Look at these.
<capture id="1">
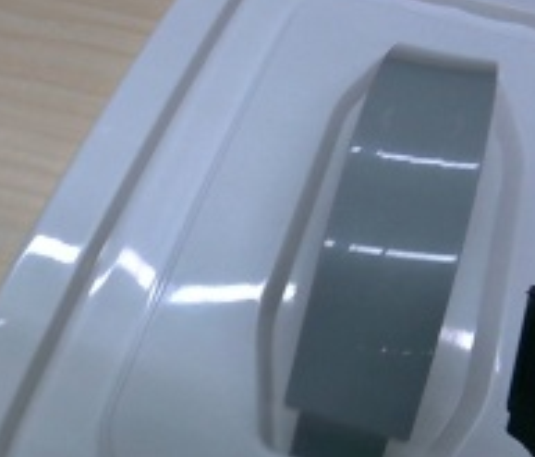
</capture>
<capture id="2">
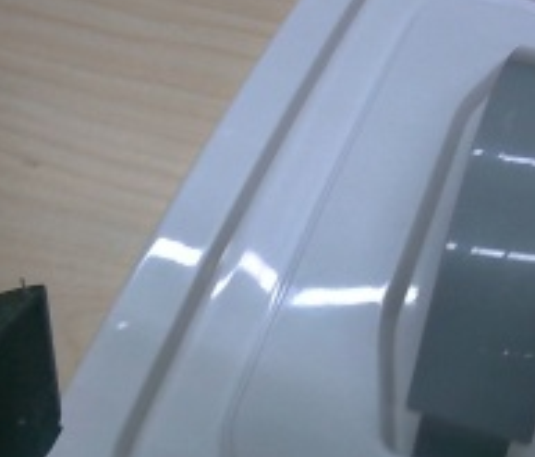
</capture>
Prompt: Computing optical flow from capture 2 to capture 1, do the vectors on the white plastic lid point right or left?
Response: left

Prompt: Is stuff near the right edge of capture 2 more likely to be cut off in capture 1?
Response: no

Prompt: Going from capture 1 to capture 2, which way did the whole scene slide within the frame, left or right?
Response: right

